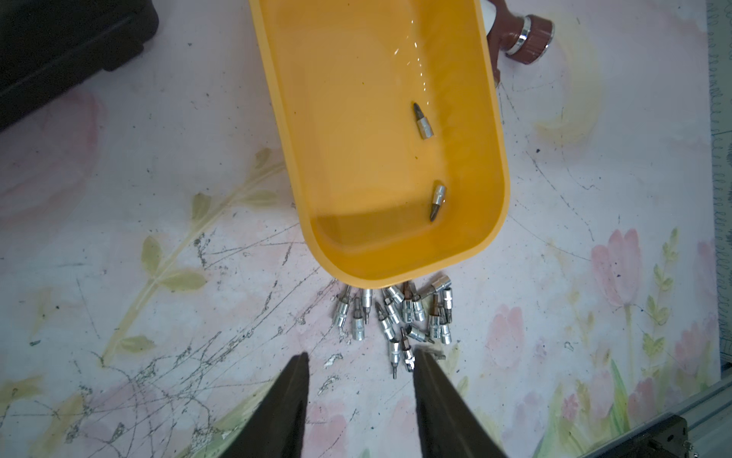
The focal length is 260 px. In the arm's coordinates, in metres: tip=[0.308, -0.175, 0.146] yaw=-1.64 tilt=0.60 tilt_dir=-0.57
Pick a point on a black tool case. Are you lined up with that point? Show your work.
Black tool case: pixel (62, 39)
Spot straight below the gripper: (314, 293)
Offset right in the picture ≈ -0.141 m
Offset up in the picture ≈ 0.145 m
Picture right, in the arm's axes = (cos(yaw), sin(yaw)) = (cos(-1.64), sin(-1.64)) = (-0.069, -0.998)
Picture up, in the arm's axes = (-sin(yaw), cos(yaw)) = (0.998, -0.069)
Move = offset right · picture right + offset up · picture up = -0.141 · (-0.069, -0.998) + 0.145 · (0.998, -0.069) = (0.154, 0.131) m
Target = tip + move = (0.308, -0.175) + (0.154, 0.131) = (0.462, -0.044) m
Distance to move = √(0.154² + 0.131²) = 0.202 m
Lined up (within 0.02 m)? 0.202 ≥ 0.02, so no
